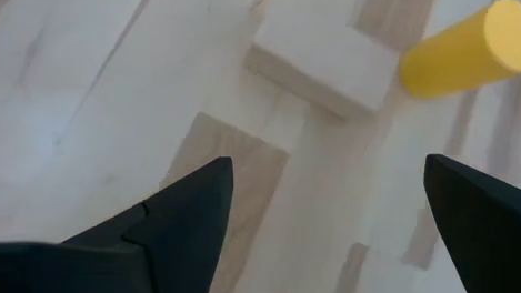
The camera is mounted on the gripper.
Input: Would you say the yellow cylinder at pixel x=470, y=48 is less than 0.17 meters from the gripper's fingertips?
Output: yes
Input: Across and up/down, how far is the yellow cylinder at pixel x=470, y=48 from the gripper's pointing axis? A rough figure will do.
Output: It's 6 centimeters right and 3 centimeters up.
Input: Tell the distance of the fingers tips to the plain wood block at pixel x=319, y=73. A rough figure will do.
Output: The gap is 5 centimeters.
